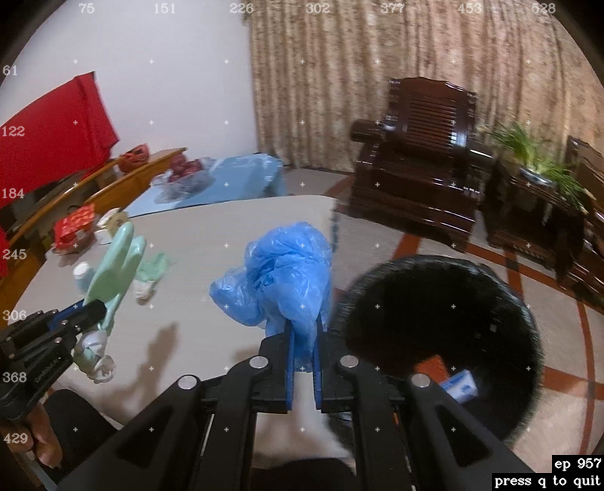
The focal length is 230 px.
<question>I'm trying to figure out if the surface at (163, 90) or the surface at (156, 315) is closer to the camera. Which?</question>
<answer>The surface at (156, 315)</answer>
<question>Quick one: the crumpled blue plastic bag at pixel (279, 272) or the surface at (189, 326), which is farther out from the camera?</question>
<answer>The surface at (189, 326)</answer>
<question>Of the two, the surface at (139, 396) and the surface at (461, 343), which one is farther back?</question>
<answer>The surface at (461, 343)</answer>
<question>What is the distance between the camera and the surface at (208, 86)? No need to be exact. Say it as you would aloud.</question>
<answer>One hundred sixty-nine centimetres</answer>
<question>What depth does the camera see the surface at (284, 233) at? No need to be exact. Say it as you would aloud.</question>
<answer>Fourteen centimetres</answer>
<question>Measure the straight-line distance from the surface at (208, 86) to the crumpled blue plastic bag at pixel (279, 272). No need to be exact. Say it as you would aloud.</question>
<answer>Two hundred forty-seven centimetres</answer>
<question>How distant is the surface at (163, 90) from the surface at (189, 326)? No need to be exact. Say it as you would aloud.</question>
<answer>Two hundred ten centimetres</answer>
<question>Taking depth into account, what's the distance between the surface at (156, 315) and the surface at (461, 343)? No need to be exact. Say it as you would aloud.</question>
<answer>Fifty-seven centimetres</answer>
